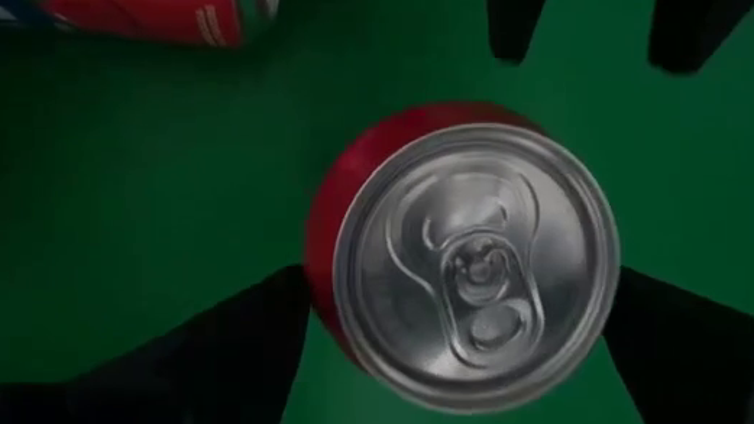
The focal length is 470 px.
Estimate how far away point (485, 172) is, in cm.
8.6
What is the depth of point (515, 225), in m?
0.088
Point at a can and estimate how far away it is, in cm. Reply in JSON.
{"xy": [465, 252], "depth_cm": 8.7}
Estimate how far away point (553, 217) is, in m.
0.087
